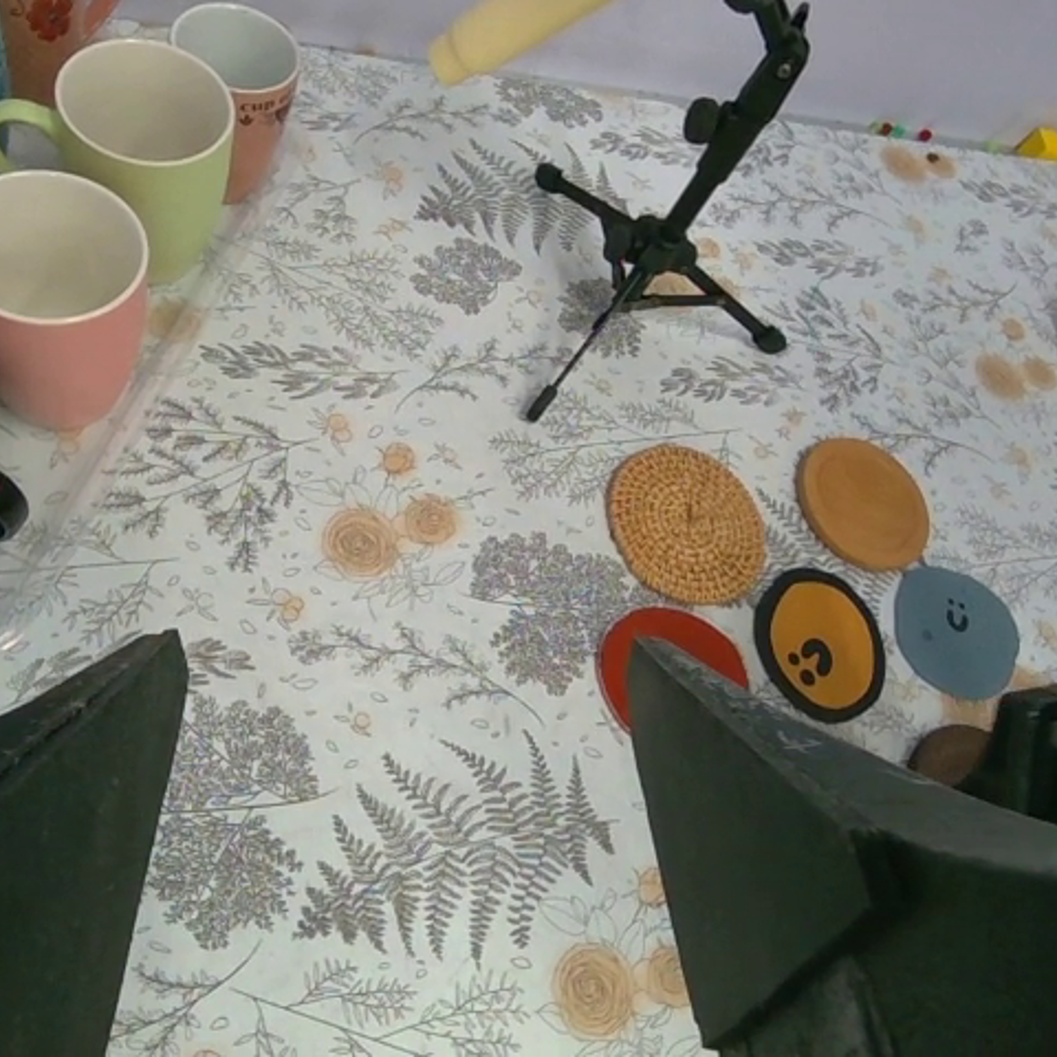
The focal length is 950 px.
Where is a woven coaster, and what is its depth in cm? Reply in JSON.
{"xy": [681, 507], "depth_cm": 54.7}
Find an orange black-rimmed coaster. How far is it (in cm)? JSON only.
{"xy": [818, 628], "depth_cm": 53.7}
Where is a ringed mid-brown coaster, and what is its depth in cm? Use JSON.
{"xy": [862, 496], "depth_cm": 58.3}
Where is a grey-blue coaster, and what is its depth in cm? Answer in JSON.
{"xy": [952, 622], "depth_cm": 56.6}
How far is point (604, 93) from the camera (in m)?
0.695
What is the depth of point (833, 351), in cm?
63.9
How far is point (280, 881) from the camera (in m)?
0.410
